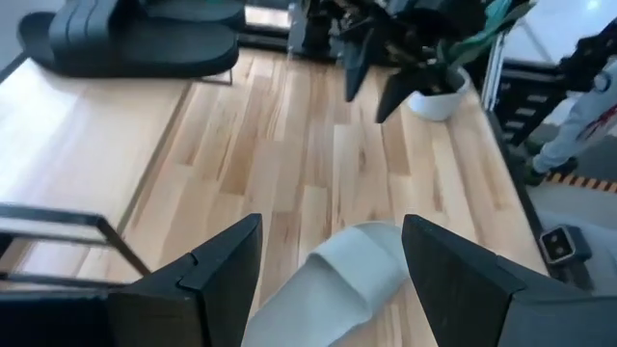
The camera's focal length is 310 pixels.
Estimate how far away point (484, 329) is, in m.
0.066
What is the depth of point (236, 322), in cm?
7.9
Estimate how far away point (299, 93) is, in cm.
61.8
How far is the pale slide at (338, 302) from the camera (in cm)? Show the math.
Real size ≈ 9.3 cm
Edges: (300, 268), (361, 323)
Size in the image = √((361 - 300)² + (323 - 268)²) = 82 px
Distance = focal length · real size / size in the image = 310 · 9.3 / 82 = 35.2 cm
